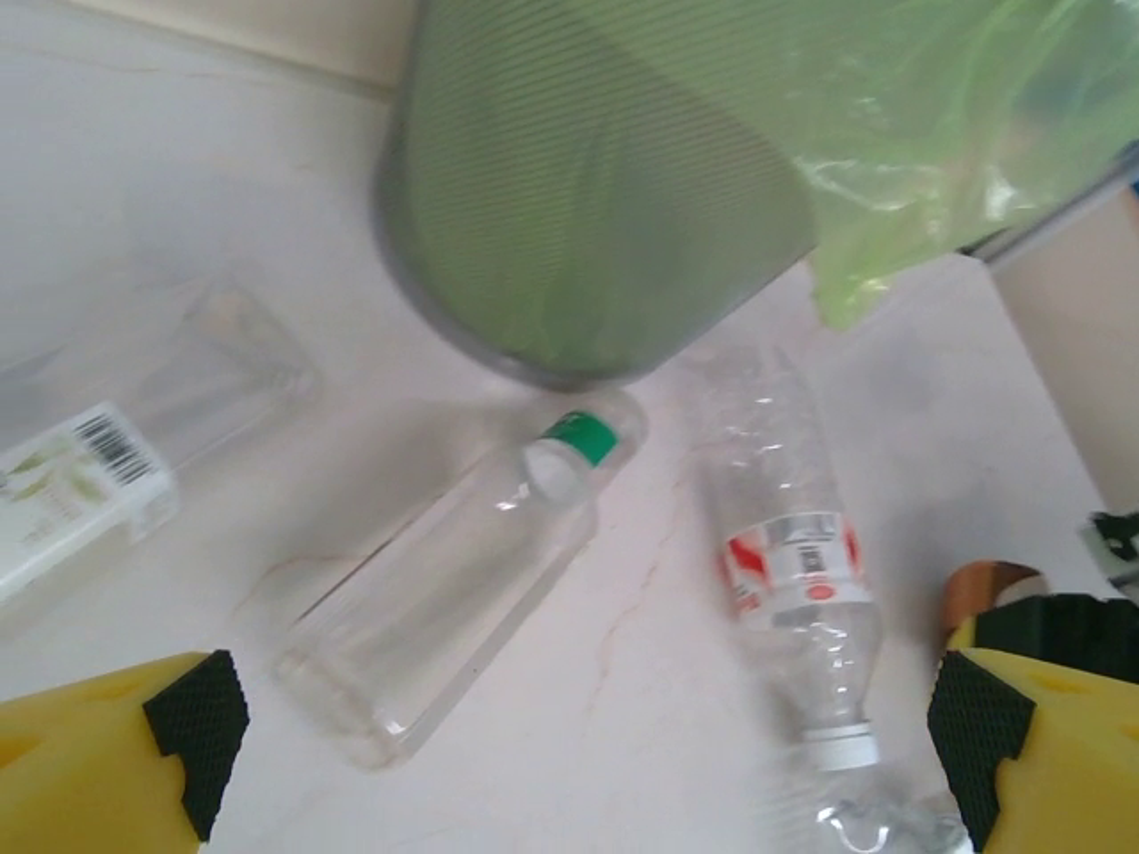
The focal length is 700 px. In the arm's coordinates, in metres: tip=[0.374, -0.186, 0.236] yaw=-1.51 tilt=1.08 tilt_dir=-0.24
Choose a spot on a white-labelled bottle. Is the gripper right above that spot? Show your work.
White-labelled bottle: pixel (79, 481)
Where the gripper would land: (304, 793)
Offset right in the picture ≈ -0.094 m
Offset up in the picture ≈ 0.085 m
Picture right, in the arm's axes = (cos(yaw), sin(yaw)) = (cos(-1.51), sin(-1.51)) = (0.061, -0.998)
Picture up, in the arm's axes = (-sin(yaw), cos(yaw)) = (0.998, 0.061)
Move = offset right · picture right + offset up · picture up = -0.094 · (0.061, -0.998) + 0.085 · (0.998, 0.061) = (0.079, 0.099) m
Goal = tip + move = (0.374, -0.186) + (0.079, 0.099) = (0.453, -0.087) m
Distance to move = √(0.079² + 0.099²) = 0.127 m
Lined up (within 0.02 m)? 0.127 ≥ 0.02, so no
